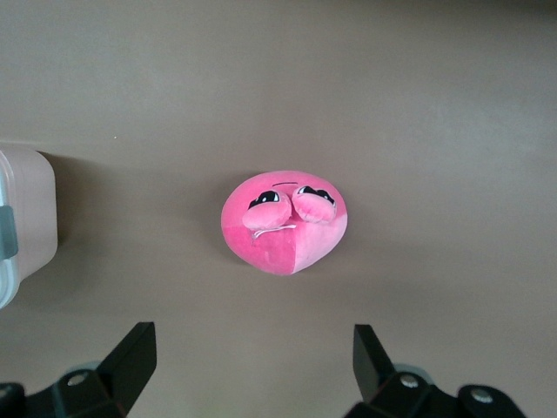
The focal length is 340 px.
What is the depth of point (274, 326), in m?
0.613
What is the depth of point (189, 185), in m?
0.560
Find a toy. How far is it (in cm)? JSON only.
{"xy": [285, 218], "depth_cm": 38.8}
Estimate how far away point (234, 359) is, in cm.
62.1
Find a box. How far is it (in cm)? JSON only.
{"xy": [28, 187], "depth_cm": 45.4}
